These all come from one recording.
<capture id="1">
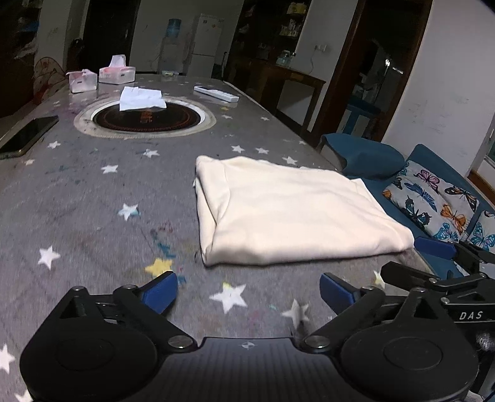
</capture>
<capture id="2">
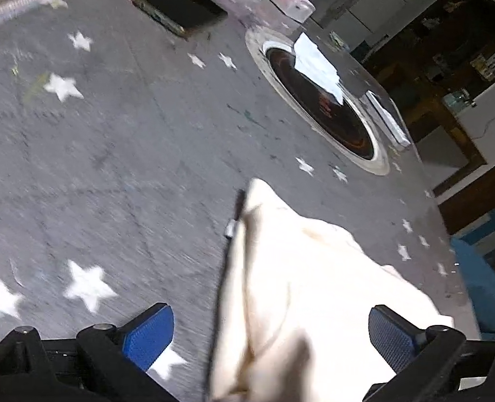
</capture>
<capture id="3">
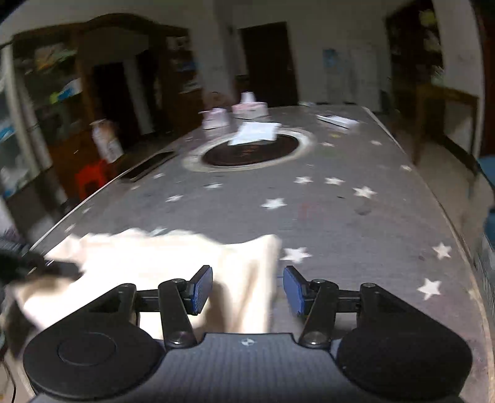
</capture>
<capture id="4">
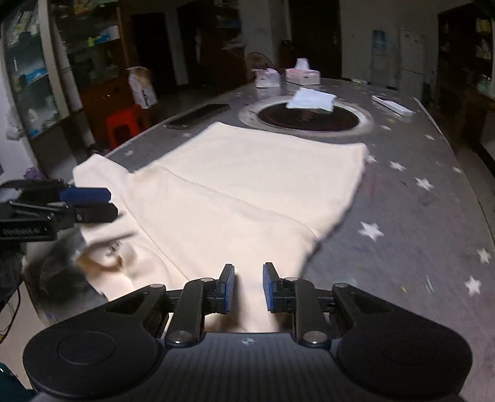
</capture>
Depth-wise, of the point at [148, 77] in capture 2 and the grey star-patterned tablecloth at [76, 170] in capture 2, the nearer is the grey star-patterned tablecloth at [76, 170] in capture 2.
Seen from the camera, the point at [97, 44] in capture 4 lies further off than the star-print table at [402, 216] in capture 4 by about 1182 millimeters.
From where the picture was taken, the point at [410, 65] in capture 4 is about 2599 millimeters away.
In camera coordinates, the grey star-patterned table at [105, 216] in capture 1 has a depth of 197 millimeters.
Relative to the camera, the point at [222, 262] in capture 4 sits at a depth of 186 millimeters.
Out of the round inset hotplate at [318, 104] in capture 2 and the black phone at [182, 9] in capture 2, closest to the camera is the black phone.
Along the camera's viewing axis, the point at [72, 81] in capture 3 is 1556 millimeters out.
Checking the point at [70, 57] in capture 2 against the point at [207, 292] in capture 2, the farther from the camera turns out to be the point at [70, 57] in capture 2.
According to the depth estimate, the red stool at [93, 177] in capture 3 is 1652 millimeters from the camera.
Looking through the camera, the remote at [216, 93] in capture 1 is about 655 millimeters away.
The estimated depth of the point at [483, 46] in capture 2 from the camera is 2858 millimeters.
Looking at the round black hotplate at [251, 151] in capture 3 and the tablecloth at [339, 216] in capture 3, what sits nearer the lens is the tablecloth.
